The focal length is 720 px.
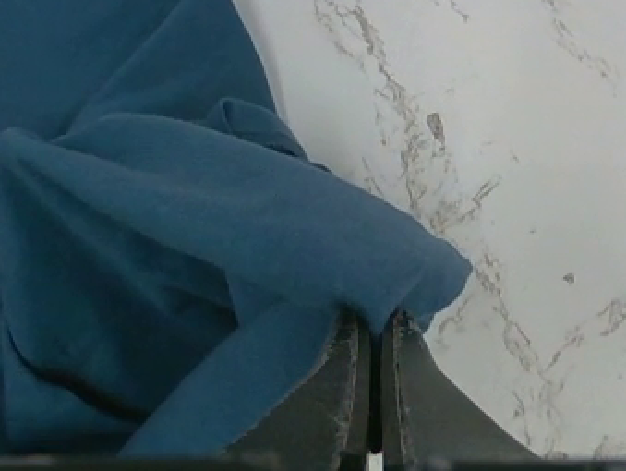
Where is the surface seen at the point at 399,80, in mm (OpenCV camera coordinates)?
(43, -76, 351)

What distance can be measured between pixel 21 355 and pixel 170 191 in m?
0.122

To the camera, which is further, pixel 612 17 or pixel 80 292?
pixel 612 17

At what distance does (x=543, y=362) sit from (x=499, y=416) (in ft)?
0.104

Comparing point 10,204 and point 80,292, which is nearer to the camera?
point 10,204

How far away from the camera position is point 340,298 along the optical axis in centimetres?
15.3

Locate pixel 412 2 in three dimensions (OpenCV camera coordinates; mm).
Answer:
(51, -118, 362)

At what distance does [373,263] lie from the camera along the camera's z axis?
0.153 m

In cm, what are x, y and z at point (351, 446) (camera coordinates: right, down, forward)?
(0.4, 2.4, 8.2)

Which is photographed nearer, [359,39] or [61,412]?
[61,412]

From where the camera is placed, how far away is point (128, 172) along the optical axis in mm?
210

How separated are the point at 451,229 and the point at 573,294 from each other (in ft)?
0.211

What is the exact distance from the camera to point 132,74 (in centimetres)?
33.0

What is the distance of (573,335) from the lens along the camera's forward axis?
0.321m

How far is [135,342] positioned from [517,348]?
0.165 metres

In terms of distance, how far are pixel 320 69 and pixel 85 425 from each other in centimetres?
18.9

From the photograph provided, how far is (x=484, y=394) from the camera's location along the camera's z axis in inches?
12.36

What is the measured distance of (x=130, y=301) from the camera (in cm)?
25.4

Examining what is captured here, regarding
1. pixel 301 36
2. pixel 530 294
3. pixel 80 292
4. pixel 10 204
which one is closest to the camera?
pixel 10 204

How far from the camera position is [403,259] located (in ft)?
0.504

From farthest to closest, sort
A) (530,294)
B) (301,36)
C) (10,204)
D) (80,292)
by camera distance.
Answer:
(301,36)
(530,294)
(80,292)
(10,204)

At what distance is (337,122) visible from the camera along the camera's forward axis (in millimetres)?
345

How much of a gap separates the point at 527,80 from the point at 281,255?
0.769 feet
